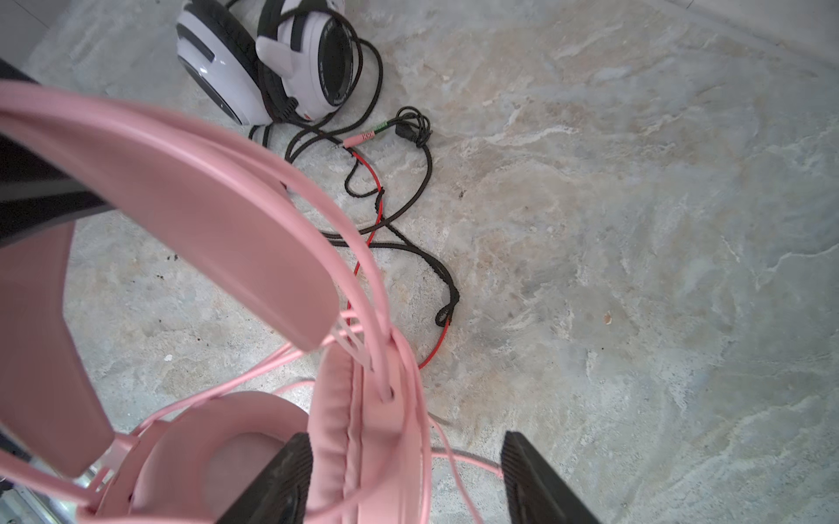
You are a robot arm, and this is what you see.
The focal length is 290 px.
In the wrist camera's image, what's the vertical gap between the white-and-black headphones and the gripper's pointing direction?
[A] down: 12 cm
[B] up: 12 cm
[B]
How far is the white-and-black headphones beyond where the jaws currently end, along the gripper axis?
[A] 25 cm
[B] 46 cm
[A]
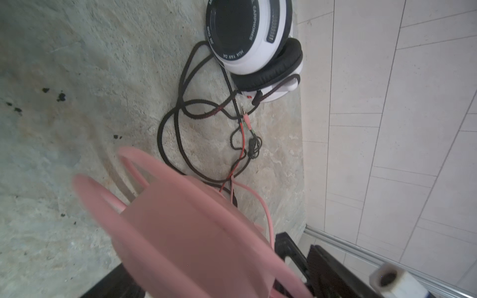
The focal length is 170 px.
In the wrist camera's image, what's the vertical gap between the white-and-black headset and the gripper's pointing direction?
[A] down: 10 cm
[B] up: 10 cm
[B]
How far is the white-and-black headset beyond where the jaws currently end, along the gripper axis?
[A] 14 cm
[B] 6 cm
[C] 23 cm
[D] 9 cm
[A]
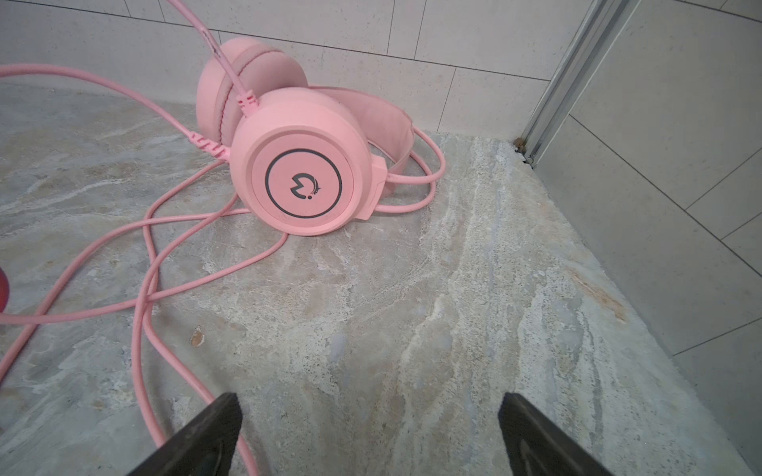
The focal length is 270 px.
In the wrist camera's image, what's the vertical gap between the pink headset at (x=289, y=133) and the gripper's pointing direction?
[A] down: 8 cm
[B] up: 8 cm
[B]
How far is the pink headset at (x=289, y=133) beyond where the jaws currently end, along the gripper axis?
[A] 24 cm
[B] 51 cm
[C] 12 cm
[D] 6 cm
[C]
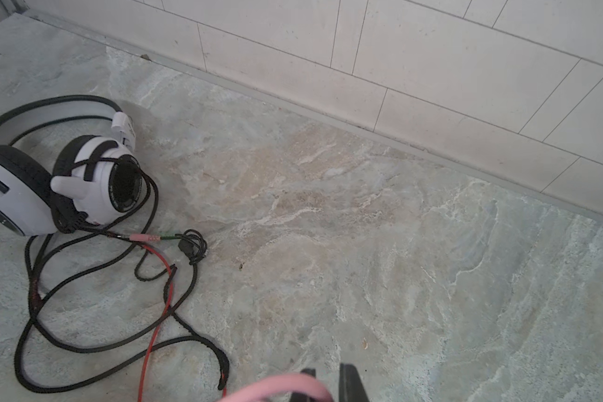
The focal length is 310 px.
How far is the white-and-black headphones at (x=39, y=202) beyond where the jaws currently end, along the gripper axis?
[A] 24 cm
[B] 35 cm
[A]
